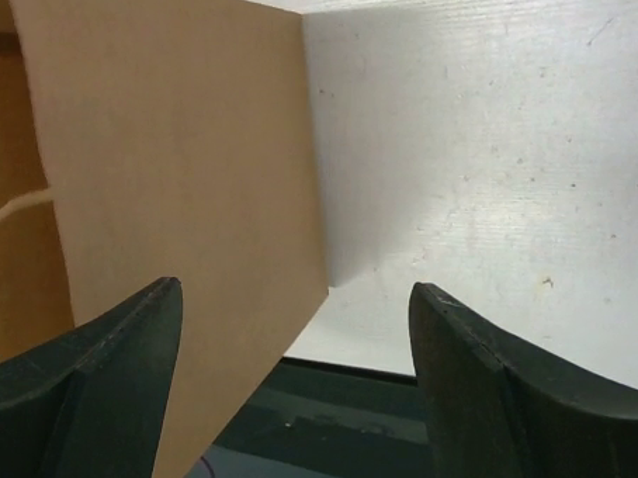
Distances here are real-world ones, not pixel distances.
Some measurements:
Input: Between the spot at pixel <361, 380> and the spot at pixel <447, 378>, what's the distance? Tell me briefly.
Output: 0.468 m or so.
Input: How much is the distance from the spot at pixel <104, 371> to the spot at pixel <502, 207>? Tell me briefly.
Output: About 0.408 m apart.
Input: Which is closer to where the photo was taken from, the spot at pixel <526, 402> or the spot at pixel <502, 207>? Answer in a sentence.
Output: The closer one is the spot at pixel <526, 402>.
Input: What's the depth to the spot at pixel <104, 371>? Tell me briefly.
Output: 0.090 m.
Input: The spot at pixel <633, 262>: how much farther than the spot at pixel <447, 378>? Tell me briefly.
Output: Looks like 0.312 m.
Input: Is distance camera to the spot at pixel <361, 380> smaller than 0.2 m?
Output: no
